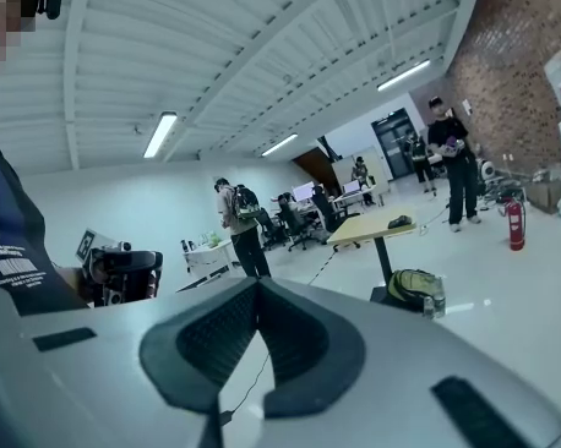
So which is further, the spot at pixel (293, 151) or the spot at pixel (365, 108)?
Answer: spot at pixel (293, 151)
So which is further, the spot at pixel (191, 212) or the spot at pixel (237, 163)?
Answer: spot at pixel (237, 163)
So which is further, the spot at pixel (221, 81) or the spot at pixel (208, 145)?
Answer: spot at pixel (208, 145)
